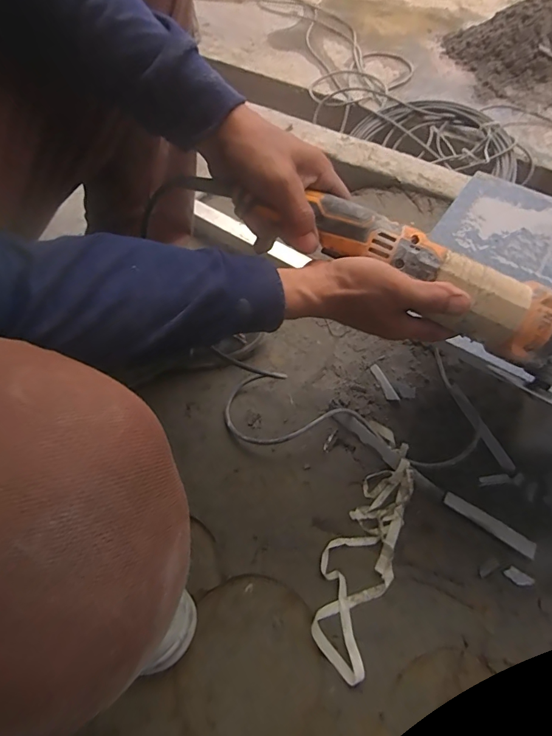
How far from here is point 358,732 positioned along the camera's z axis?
17.12 inches

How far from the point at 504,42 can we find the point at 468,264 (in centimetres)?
172.1

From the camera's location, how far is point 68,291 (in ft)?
0.886

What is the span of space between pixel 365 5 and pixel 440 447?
88.47 inches

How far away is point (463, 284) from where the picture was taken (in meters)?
0.365

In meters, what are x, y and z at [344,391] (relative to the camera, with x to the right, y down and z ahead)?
(0.109, 0.037, 0.678)

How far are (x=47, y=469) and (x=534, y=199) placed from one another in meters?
0.779

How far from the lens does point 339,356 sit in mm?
730

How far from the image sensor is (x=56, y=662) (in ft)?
0.354

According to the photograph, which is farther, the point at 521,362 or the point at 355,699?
the point at 355,699

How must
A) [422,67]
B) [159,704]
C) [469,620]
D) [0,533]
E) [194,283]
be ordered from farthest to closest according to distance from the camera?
[422,67] → [469,620] → [159,704] → [194,283] → [0,533]

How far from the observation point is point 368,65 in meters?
1.502

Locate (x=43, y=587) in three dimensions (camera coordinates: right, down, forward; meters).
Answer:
(-0.058, 0.055, 0.106)

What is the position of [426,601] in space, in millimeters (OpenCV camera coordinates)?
(182, 283, 512)

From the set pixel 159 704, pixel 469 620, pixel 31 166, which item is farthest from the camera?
pixel 469 620

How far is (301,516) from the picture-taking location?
558 millimetres

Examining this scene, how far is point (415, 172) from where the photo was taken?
1.026 m

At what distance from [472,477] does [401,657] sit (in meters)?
0.253

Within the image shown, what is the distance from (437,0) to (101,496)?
273.7 centimetres

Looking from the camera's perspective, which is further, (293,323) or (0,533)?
(293,323)

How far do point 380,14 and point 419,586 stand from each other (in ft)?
7.683

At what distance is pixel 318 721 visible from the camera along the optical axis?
44.0cm

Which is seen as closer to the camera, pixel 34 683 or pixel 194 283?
pixel 34 683
